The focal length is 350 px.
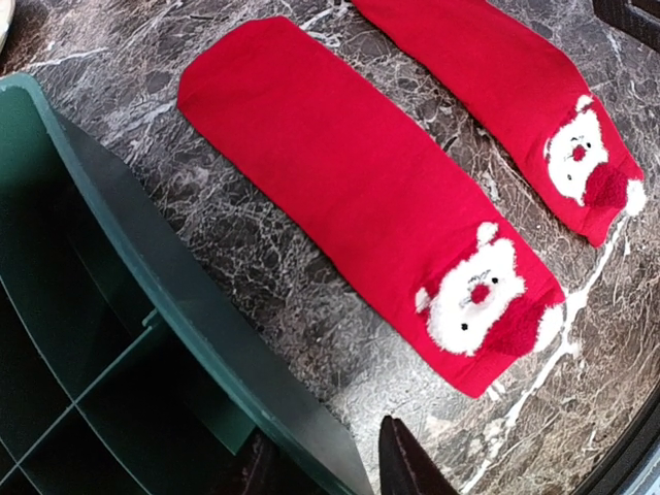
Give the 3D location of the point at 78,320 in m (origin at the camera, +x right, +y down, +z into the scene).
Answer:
(-0.105, 0.031, 0.127)

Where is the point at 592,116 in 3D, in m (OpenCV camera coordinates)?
(0.166, -0.082, 0.163)

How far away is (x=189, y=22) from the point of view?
0.176m

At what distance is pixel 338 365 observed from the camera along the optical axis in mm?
163

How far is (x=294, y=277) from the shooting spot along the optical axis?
166 millimetres

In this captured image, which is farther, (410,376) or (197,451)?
(410,376)

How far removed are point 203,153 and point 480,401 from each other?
7.59 inches

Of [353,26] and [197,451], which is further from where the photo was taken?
[353,26]

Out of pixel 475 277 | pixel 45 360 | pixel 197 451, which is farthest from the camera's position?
pixel 475 277

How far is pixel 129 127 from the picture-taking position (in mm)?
171

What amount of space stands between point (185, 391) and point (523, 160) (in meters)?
0.206

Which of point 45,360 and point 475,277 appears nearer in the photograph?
point 45,360

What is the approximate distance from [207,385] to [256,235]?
75mm

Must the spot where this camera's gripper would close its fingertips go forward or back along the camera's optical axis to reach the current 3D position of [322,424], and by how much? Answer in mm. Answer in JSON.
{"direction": "forward", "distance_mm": 31}

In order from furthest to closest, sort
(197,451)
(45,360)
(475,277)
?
(475,277)
(197,451)
(45,360)

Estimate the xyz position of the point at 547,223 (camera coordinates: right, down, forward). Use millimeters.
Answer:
(124, -14, 167)

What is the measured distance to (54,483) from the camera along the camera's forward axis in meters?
0.100

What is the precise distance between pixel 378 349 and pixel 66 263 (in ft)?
0.526

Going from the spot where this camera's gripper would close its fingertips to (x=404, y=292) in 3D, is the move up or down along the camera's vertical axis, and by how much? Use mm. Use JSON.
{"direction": "up", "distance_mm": 32}

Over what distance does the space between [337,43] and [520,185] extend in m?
0.126

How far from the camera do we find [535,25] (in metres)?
0.176

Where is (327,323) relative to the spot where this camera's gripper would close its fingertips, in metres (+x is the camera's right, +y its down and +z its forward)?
(0.001, -0.017, 0.074)

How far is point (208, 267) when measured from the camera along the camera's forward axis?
6.55 inches

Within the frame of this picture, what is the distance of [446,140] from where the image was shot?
0.170 meters

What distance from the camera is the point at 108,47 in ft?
0.575

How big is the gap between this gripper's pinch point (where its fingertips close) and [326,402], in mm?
75

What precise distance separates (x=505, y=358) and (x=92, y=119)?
10.38 inches
